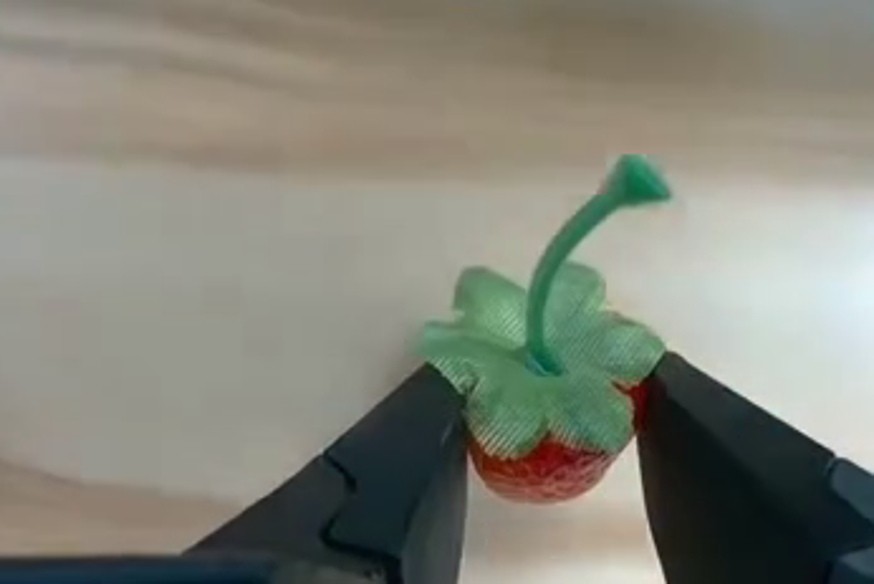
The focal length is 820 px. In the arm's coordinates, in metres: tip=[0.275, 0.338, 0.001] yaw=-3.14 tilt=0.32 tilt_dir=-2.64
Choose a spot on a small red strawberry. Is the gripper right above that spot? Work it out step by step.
Small red strawberry: at (546, 431)
Going straight down, the gripper lands at: (567, 397)
Gap right in the image ≈ -0.005 m
Gap up in the image ≈ -0.001 m
Image right, in the arm's axes = (cos(yaw), sin(yaw)) = (cos(-3.14), sin(-3.14)) = (-1.000, -0.002)
Image up, in the arm's axes = (-sin(yaw), cos(yaw)) = (0.002, -1.000)
Move = gap right * image right + gap up * image up = -0.005 * (-1.000, -0.002) + (-0.001) * (0.002, -1.000) = (0.005, 0.001) m
Target = tip + move = (0.275, 0.338) + (0.005, 0.001) = (0.280, 0.339) m
Distance to move = sqrt(0.005^2 + 0.001^2) = 0.005 m
Lined up (within 0.02 m)? 0.005 < 0.02, so yes
